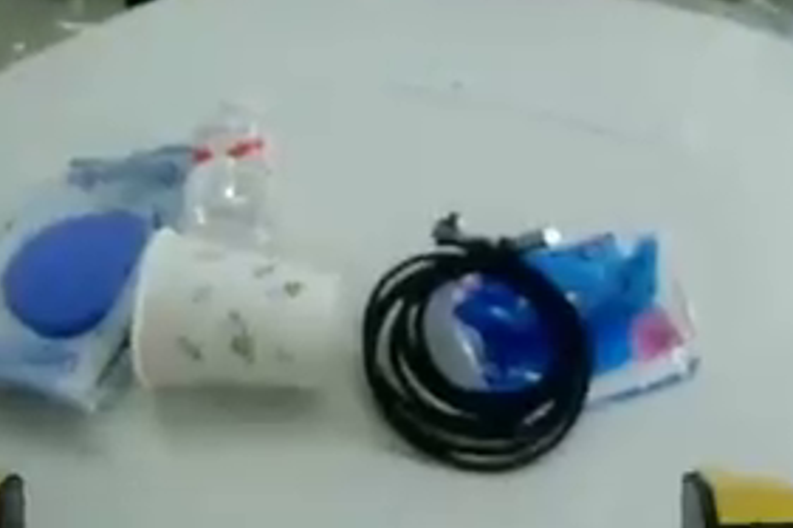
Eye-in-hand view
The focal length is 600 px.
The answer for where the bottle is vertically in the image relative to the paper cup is up.
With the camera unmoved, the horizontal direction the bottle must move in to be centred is right.
